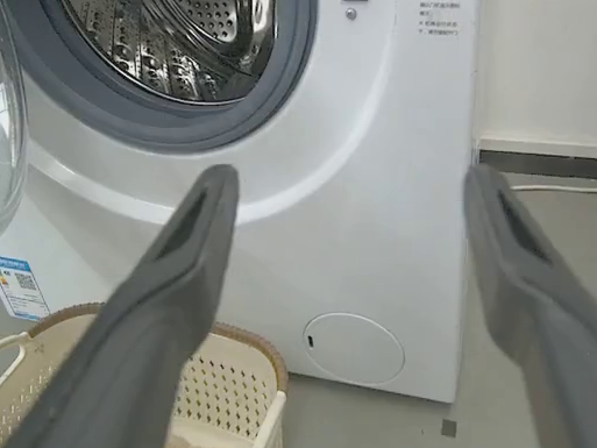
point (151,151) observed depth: 59 centimeters
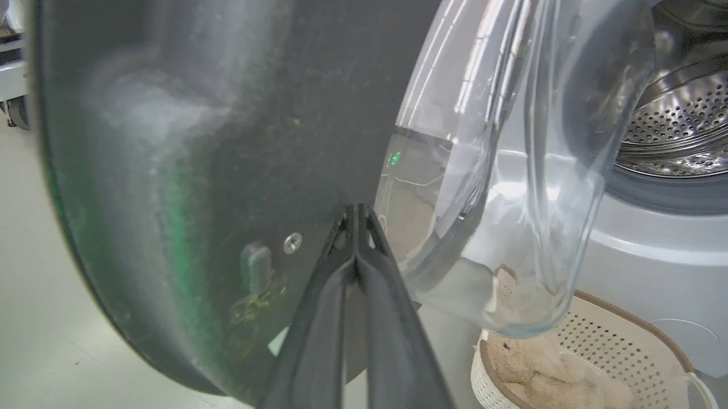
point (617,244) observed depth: 45 centimeters
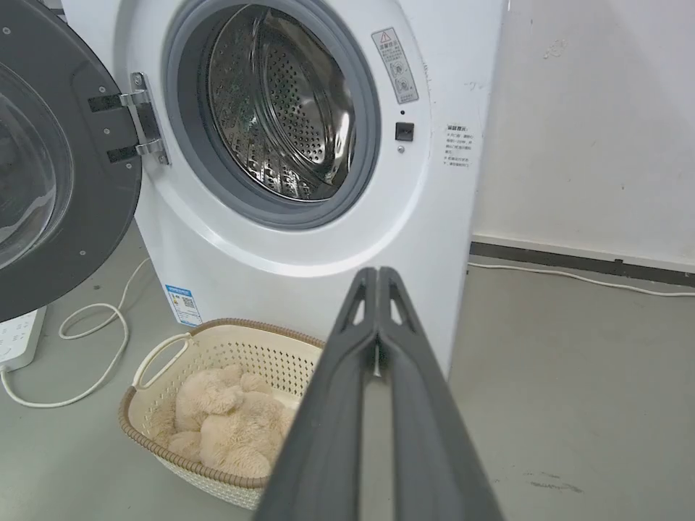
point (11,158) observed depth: 42 centimeters
